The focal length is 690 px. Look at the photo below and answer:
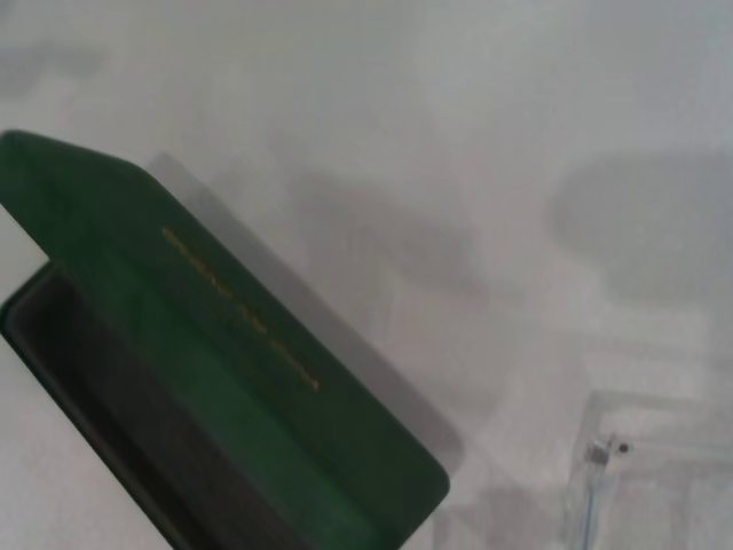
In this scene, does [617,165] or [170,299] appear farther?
[617,165]

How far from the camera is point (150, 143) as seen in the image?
11.08 inches

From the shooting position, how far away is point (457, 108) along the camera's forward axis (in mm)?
266

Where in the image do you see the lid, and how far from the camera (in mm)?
(247, 315), 211 mm

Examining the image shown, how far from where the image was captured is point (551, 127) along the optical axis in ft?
0.848

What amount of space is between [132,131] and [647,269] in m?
0.205

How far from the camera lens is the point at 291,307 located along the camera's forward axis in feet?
0.838

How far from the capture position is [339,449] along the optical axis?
184 millimetres

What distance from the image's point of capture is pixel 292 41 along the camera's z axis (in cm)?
28.4

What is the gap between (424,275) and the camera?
0.251 metres

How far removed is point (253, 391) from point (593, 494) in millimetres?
118

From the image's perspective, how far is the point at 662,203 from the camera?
246mm

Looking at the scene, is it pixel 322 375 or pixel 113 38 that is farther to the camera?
pixel 113 38

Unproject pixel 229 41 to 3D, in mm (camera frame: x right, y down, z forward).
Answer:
(-60, -97, 288)

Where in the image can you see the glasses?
(643, 482)

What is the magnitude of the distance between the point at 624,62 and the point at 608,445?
0.460 ft

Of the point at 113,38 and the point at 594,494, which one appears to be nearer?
the point at 594,494

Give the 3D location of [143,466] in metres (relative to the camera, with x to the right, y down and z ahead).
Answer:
(-0.082, 0.067, 0.247)

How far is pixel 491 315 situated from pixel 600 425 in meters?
0.050
